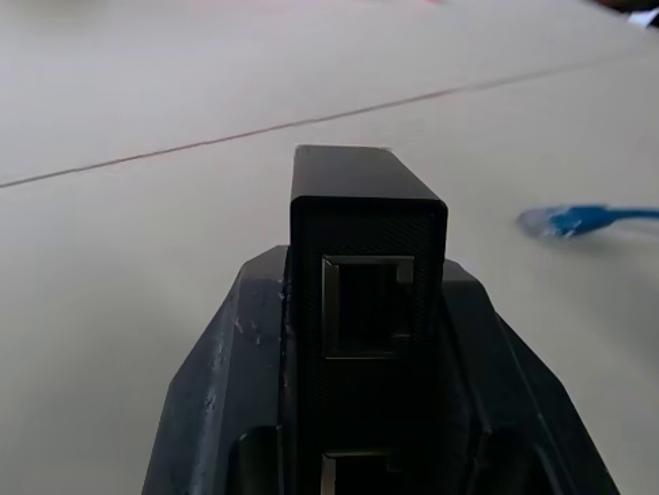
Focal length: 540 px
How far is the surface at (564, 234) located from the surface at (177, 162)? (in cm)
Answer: That's roughly 17.2 cm.
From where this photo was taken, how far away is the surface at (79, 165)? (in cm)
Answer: Its depth is about 19.5 cm.
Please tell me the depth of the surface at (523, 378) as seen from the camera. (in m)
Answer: Maybe 0.065 m.
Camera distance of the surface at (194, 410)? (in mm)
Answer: It's 61 mm away.
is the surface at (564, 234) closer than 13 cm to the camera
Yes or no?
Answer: no
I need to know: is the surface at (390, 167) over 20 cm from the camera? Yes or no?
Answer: no
